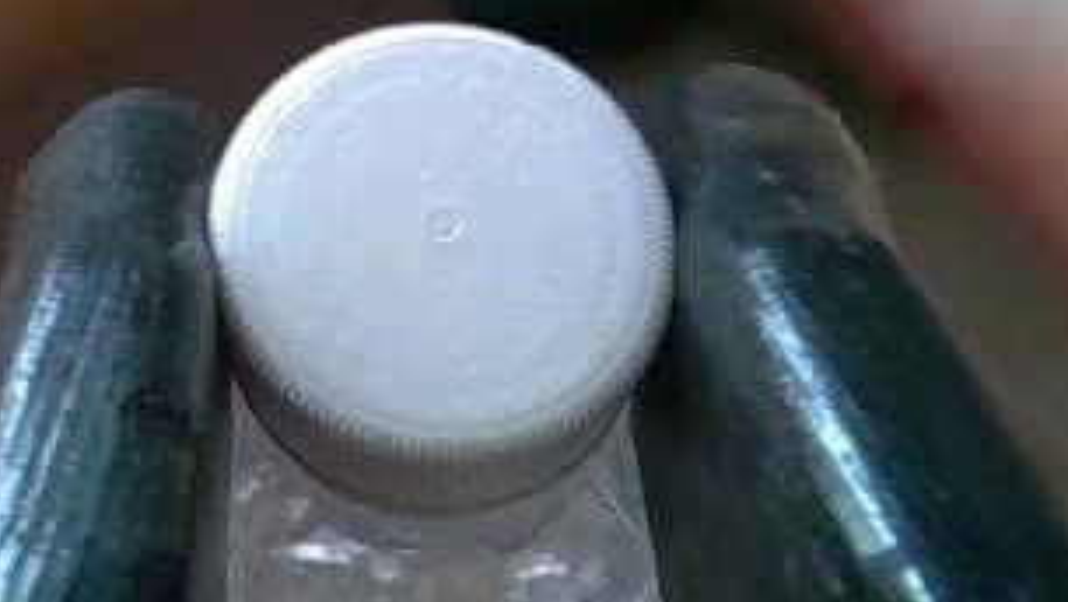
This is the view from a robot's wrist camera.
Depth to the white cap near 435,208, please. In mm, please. 84
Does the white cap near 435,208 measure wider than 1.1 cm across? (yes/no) yes
